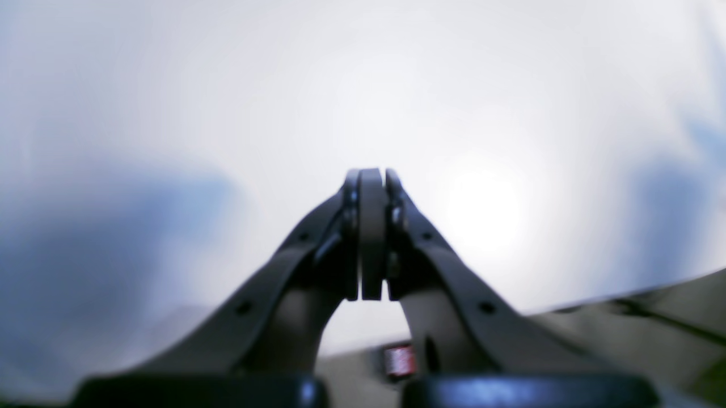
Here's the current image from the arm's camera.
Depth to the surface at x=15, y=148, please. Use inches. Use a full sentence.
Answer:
The surface at x=15, y=148 appears at a camera distance of 6.5 inches.
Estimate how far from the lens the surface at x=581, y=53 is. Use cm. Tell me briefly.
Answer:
The surface at x=581, y=53 sits 20.6 centimetres from the camera.
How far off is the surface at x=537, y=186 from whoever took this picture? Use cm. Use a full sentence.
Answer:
Along the camera's viewing axis, the surface at x=537, y=186 is 20.7 centimetres out.
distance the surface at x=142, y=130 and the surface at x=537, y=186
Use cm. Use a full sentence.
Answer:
The actual distance between the surface at x=142, y=130 and the surface at x=537, y=186 is close to 24.5 centimetres.
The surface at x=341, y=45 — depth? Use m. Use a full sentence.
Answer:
From the viewpoint of this photo, the surface at x=341, y=45 is 0.182 metres away.
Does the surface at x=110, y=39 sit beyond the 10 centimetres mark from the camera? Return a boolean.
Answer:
true
